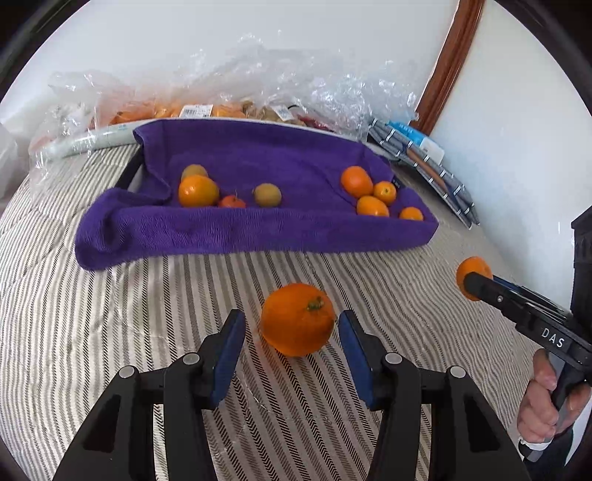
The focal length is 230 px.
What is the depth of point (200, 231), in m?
0.147
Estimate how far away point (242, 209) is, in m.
0.149
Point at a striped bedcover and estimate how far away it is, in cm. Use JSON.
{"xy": [288, 418], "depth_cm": 10.4}
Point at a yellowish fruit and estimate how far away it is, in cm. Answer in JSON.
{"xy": [268, 196], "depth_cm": 19.5}
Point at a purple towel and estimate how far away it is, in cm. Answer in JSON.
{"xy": [126, 226], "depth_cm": 12.4}
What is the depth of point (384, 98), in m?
0.311
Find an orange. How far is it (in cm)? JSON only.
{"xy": [198, 191], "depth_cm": 16.4}
